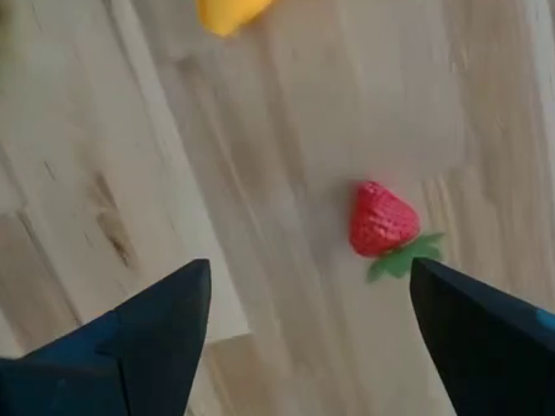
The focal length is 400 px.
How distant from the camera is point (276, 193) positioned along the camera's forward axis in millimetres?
199

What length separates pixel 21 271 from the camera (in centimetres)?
21.5

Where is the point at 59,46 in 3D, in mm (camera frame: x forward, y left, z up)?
(187, 103, 77)

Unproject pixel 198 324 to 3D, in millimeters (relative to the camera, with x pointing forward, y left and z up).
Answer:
(94, 18, -27)

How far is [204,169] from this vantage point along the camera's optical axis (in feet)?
0.647

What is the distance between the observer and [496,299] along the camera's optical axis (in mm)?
79

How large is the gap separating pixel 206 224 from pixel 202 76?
0.072 m

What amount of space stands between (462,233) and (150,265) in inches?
6.31

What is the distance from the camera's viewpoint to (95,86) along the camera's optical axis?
19.0cm

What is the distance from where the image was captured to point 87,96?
19.2 cm

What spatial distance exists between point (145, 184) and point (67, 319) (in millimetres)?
92

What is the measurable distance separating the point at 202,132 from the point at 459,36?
12.6cm

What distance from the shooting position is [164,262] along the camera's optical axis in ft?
0.689

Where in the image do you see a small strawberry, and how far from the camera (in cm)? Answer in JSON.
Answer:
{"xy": [384, 222], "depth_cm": 18.6}

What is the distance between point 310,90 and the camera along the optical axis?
18.6 cm
